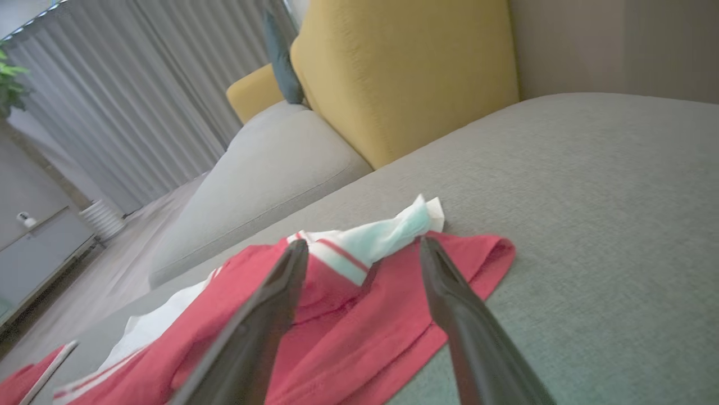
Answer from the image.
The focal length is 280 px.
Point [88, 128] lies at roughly 296.9 cm from the camera.
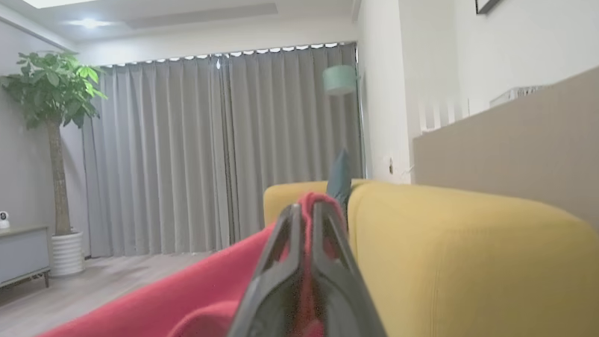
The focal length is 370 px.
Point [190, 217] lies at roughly 386.8 cm from the camera.
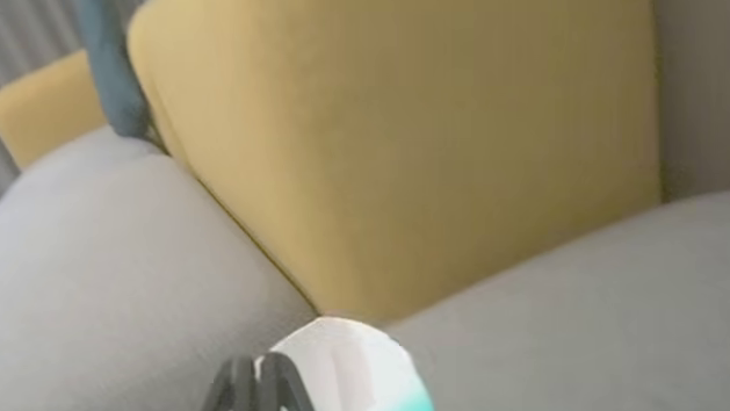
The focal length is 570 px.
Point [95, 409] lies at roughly 44.8 cm from the camera.
